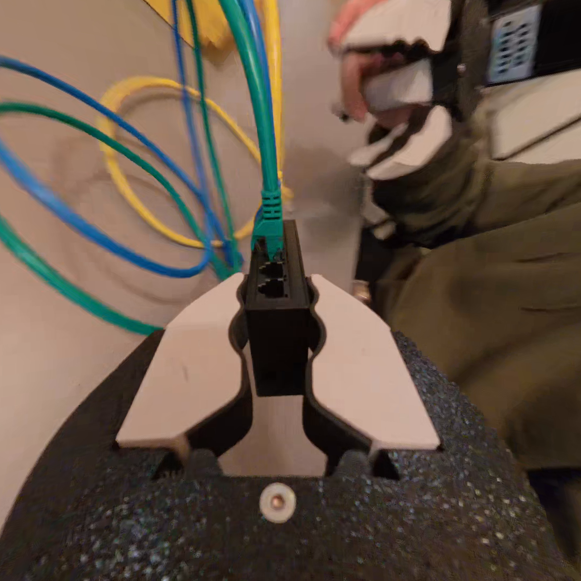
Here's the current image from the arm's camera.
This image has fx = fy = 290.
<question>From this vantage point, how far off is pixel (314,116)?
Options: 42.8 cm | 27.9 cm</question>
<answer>42.8 cm</answer>
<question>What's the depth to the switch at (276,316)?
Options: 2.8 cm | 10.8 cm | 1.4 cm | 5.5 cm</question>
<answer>10.8 cm</answer>
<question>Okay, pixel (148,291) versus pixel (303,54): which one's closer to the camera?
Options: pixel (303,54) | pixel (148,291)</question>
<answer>pixel (148,291)</answer>
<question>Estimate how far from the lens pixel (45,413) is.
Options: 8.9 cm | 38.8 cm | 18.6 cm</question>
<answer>18.6 cm</answer>
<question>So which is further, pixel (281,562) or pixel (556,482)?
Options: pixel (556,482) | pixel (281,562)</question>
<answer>pixel (556,482)</answer>
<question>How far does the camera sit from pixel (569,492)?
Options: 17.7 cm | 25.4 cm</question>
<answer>25.4 cm</answer>
